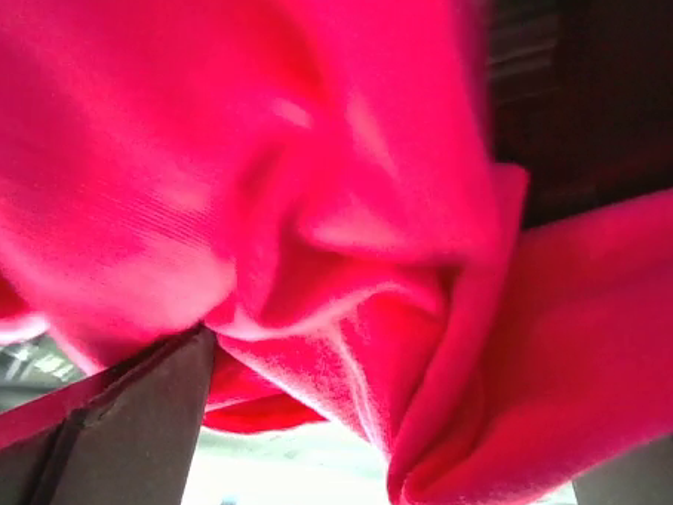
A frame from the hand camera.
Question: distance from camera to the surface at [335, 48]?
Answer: 3.0 in

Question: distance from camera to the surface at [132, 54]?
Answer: 3.4 in

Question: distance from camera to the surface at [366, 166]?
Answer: 3.4 in

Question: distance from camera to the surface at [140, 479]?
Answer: 4.2 in

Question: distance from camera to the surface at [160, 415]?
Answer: 4.6 in

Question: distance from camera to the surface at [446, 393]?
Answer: 3.8 in

